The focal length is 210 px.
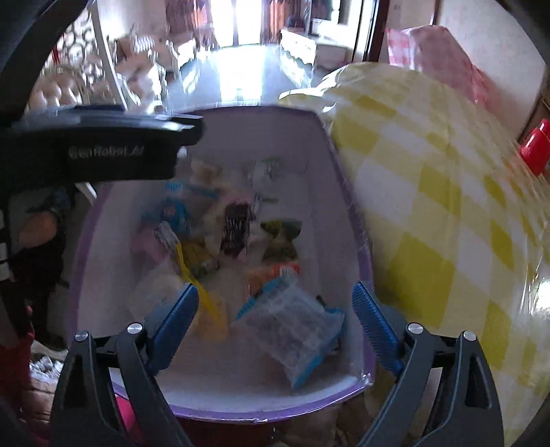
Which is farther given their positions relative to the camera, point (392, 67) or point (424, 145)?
point (392, 67)

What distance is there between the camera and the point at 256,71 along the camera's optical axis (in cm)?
232.5

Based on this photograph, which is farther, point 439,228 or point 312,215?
point 312,215

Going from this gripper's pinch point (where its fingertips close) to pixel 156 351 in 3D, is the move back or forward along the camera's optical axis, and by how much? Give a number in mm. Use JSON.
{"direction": "back", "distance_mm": 70}

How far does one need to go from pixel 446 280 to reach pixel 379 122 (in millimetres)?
199

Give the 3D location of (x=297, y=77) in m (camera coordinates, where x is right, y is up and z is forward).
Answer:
(0.271, 1.917, 2.200)

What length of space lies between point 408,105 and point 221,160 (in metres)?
0.341

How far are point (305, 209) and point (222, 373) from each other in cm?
23.6

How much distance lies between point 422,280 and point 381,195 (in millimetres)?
76

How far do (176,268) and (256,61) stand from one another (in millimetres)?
3624

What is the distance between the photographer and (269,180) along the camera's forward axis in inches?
11.76

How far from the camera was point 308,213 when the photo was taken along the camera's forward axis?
29.4 centimetres

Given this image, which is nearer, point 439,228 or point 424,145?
point 439,228

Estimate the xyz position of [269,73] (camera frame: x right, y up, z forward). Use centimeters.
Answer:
(-9.3, 206.6, 227.8)

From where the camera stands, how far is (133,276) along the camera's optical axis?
213 millimetres

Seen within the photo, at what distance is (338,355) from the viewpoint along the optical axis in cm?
15.6

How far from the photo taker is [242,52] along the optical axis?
2.998 meters

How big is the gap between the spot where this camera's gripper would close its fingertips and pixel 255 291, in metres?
0.080

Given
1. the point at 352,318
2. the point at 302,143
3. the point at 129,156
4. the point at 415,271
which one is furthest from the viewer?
the point at 302,143

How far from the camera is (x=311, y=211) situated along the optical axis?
29.3 cm

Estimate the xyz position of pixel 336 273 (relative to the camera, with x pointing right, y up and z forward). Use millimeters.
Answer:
(58, -44, 196)

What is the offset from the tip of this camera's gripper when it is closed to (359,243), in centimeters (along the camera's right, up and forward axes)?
(6.3, 2.5, 2.5)

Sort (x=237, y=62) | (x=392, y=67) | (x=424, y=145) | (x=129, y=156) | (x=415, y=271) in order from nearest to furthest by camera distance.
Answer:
1. (x=129, y=156)
2. (x=415, y=271)
3. (x=424, y=145)
4. (x=392, y=67)
5. (x=237, y=62)

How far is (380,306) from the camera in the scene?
3.24 inches

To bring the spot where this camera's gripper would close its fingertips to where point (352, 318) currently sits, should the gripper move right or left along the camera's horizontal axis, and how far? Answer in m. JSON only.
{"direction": "right", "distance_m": 0.059}

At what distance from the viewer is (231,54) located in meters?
2.962

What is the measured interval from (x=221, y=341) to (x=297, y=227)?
0.526 ft
